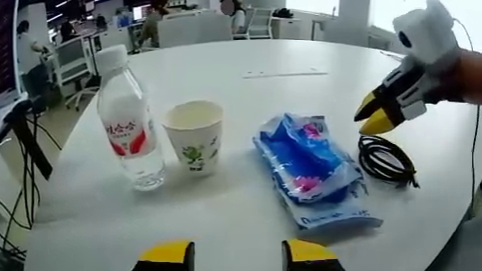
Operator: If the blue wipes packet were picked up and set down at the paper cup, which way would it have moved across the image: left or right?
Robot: left
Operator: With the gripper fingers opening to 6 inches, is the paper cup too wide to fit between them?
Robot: no
